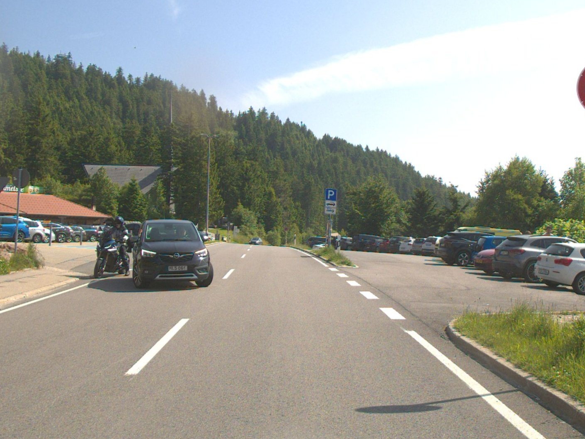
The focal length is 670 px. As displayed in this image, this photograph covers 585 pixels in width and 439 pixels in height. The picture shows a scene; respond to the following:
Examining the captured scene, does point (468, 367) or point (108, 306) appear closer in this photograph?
point (468, 367)

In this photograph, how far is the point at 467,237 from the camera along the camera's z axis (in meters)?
31.7

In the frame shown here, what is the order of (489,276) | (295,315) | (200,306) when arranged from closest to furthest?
(295,315) → (200,306) → (489,276)

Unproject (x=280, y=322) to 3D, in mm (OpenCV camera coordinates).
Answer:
(-184, 1550, 10618)

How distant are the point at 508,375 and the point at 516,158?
55892 mm

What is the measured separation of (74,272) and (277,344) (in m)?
14.5

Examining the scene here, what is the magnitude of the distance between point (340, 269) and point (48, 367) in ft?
55.6

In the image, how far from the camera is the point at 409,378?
678 centimetres

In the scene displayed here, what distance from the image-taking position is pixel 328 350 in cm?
812

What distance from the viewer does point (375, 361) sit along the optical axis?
7553 millimetres

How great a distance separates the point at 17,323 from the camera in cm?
1058

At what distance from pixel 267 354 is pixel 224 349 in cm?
63

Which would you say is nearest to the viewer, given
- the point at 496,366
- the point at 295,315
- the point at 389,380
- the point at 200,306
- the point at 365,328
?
the point at 389,380

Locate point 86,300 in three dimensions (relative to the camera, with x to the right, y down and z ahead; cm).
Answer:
(-422, 157, 1386)

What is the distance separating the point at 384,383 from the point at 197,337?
3.39m

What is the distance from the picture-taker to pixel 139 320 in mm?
10739

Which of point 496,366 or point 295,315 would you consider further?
point 295,315

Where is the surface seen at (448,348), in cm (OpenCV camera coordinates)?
(195, 154, 833)

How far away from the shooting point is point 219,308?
12.3m

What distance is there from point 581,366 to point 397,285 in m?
11.2

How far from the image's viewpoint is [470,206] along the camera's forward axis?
211ft

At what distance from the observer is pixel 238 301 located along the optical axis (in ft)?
44.2

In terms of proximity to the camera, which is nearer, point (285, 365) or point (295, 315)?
point (285, 365)
